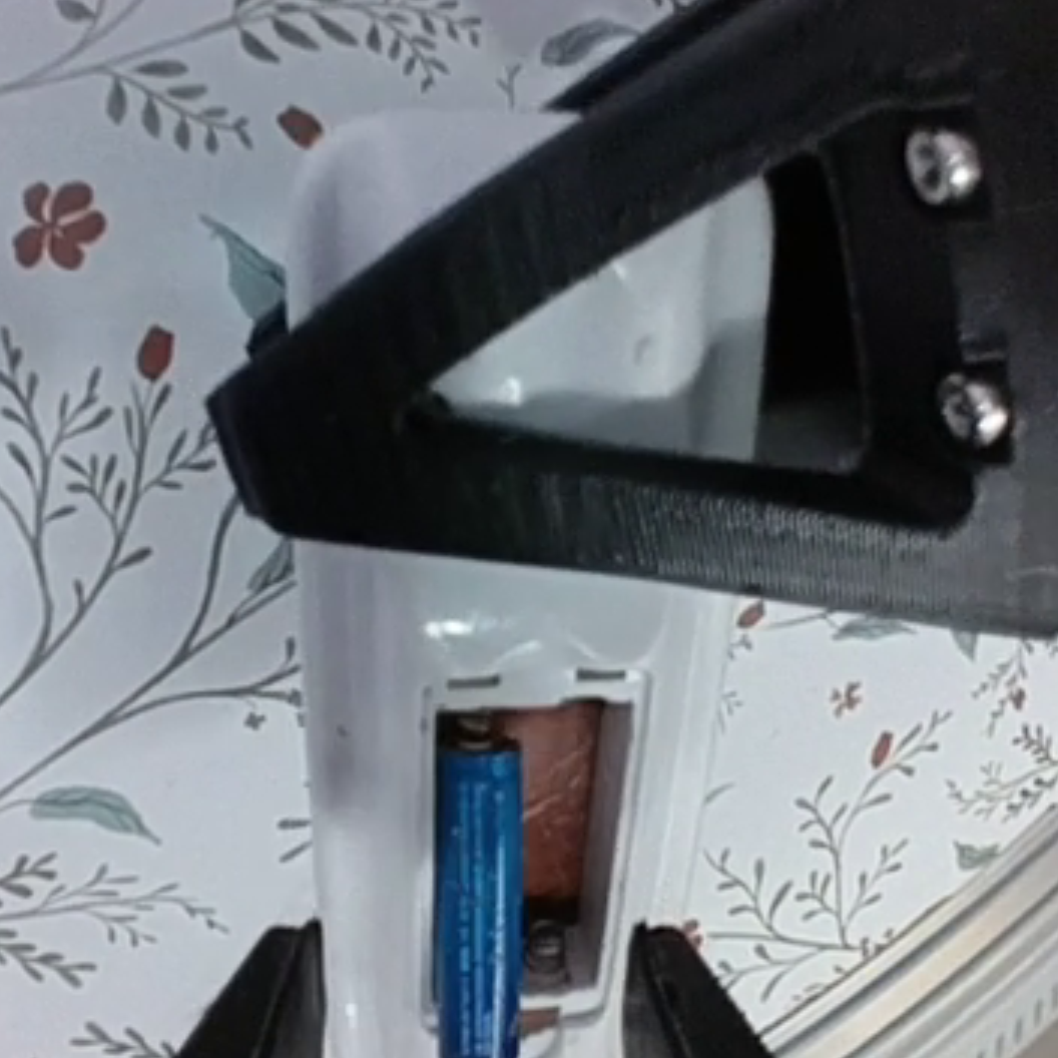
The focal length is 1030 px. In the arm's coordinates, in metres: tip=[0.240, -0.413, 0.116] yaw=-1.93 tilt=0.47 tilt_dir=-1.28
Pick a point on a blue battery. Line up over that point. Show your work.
Blue battery: pixel (476, 770)
Spot straight below the gripper: (410, 879)
Gap right in the picture ≈ 0.006 m
Gap up in the picture ≈ 0.015 m
Picture right, in the arm's axes = (cos(yaw), sin(yaw)) = (cos(-1.93), sin(-1.93)) = (-0.352, -0.936)
Picture up, in the arm's axes = (-sin(yaw), cos(yaw)) = (0.936, -0.352)
Move = gap right · picture right + gap up · picture up = 0.006 · (-0.352, -0.936) + 0.015 · (0.936, -0.352) = (0.012, -0.011) m
New position = tip + move = (0.240, -0.413) + (0.012, -0.011) = (0.252, -0.424) m
Length of the move = √(0.012² + (-0.011)²) = 0.016 m
Lined up before the move (within 0.02 m)? 0.016 < 0.02, so yes
